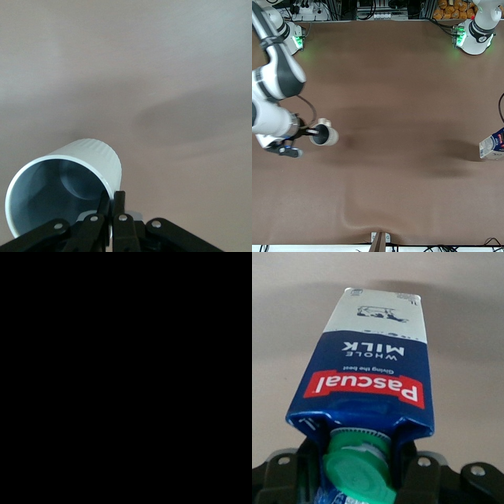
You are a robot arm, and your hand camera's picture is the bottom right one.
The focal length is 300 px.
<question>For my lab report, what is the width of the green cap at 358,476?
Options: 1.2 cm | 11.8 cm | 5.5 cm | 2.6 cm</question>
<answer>2.6 cm</answer>
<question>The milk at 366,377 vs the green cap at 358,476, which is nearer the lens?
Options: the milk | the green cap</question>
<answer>the green cap</answer>
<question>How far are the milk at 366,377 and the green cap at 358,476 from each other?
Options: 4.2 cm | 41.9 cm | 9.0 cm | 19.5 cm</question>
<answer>4.2 cm</answer>
